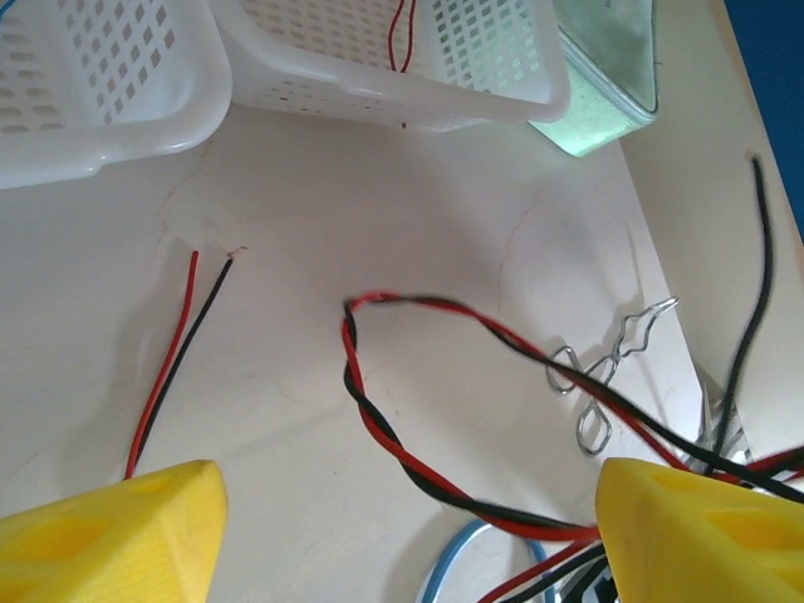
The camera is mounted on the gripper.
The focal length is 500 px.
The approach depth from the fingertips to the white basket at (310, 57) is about 0.188 meters.
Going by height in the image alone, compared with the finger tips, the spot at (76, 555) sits lower.
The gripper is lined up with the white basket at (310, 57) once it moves 0.046 meters left and 0.075 meters up.
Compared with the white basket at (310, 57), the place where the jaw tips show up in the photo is lower.
